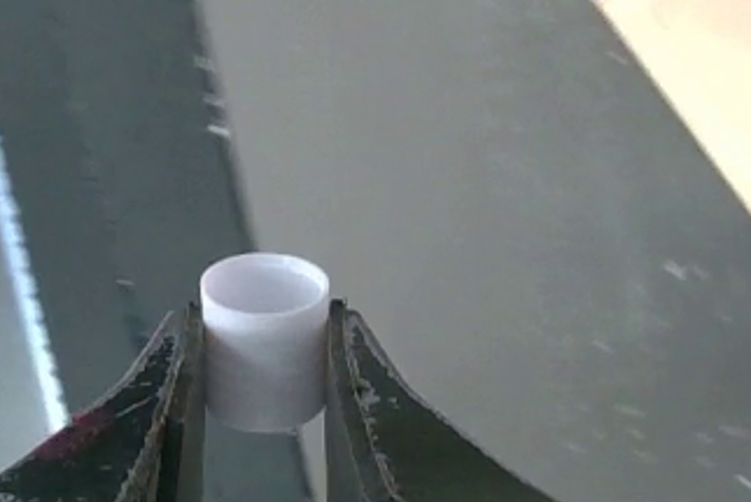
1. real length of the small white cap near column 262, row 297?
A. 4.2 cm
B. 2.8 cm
B
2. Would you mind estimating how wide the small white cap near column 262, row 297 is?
1.8 cm
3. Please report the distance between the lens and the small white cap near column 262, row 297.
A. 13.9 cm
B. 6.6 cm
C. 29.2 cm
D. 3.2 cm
A
